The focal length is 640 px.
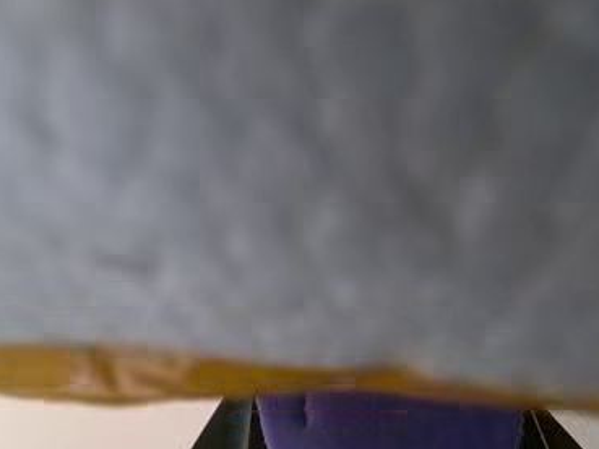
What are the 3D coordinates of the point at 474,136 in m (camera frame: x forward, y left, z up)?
(0.042, -0.011, 0.006)

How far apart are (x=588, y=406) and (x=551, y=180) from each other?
1.10 inches

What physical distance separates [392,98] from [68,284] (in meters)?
0.030

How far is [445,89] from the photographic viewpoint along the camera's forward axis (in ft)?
0.135

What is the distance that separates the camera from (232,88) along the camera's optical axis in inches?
1.65

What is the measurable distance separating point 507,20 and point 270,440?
0.141ft

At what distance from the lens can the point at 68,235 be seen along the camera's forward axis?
0.048 metres

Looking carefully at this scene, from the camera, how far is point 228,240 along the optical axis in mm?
48

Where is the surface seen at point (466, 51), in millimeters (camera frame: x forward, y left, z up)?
(40, -10, 11)

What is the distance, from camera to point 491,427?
60mm

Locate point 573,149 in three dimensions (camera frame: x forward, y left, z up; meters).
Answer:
(0.041, -0.017, 0.005)

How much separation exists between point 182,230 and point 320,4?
1.9 centimetres

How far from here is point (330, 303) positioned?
0.052 metres

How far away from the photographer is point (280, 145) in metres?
0.044

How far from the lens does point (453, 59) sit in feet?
0.132

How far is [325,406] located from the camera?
60 mm
